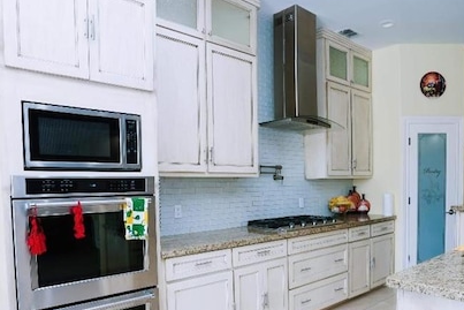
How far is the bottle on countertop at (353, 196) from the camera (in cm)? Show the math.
Opposite edges: (353, 185), (356, 210)
Physical size ≈ 32.6 cm
Size in pixels = √((356 − 353)² + (210 − 185)²) = 25 px
Focal length ≈ 370 px
Depth = focal length × physical size / size in pixels = 370 × 32.6 / 25 = 482.5 cm
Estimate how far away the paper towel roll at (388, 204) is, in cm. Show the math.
Opposite edges: (388, 192), (388, 216)
Physical size ≈ 29.6 cm
Size in pixels = 216 − 192 = 24 px
Depth = focal length × physical size / size in pixels = 370 × 29.6 / 24 = 456.3 cm
